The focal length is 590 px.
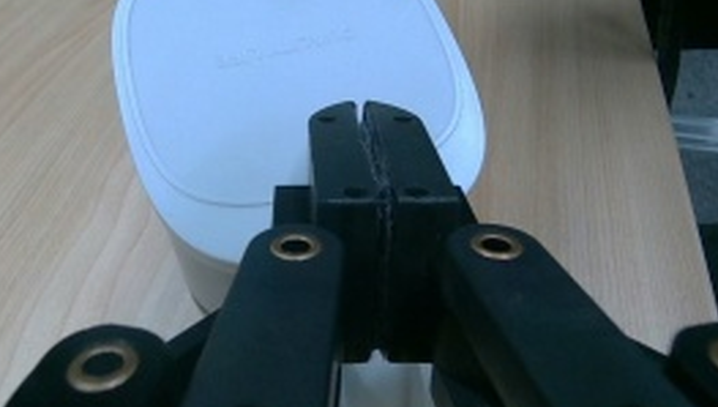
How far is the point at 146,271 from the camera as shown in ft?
0.81

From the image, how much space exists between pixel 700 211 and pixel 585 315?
3.700ft

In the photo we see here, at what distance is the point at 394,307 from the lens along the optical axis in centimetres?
9.0

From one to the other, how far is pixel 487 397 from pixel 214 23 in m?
0.11

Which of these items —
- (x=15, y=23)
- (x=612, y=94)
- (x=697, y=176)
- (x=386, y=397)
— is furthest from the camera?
(x=697, y=176)

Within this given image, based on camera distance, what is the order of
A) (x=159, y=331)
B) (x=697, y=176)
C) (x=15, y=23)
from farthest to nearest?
(x=697, y=176), (x=15, y=23), (x=159, y=331)

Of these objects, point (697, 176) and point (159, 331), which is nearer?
point (159, 331)

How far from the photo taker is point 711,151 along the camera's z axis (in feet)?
3.74

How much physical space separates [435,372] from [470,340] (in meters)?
0.02

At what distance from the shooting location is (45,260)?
0.822ft

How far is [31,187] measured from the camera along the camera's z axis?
28.0 centimetres

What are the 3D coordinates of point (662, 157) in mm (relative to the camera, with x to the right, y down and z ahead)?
(140, -22, 284)

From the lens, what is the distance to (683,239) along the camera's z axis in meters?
0.25

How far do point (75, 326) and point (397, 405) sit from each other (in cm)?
16.6

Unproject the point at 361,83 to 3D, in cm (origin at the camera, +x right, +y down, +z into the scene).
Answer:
(0.0, -2.7, 13.4)

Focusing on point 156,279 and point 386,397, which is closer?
point 386,397

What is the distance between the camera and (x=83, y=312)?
0.23 metres

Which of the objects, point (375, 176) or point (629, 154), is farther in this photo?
point (629, 154)

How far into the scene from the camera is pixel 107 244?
256mm

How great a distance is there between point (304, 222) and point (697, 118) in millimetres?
1282

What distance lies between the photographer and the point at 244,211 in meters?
0.11

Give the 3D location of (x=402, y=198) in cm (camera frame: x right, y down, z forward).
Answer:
(0.6, -0.1, 8.5)
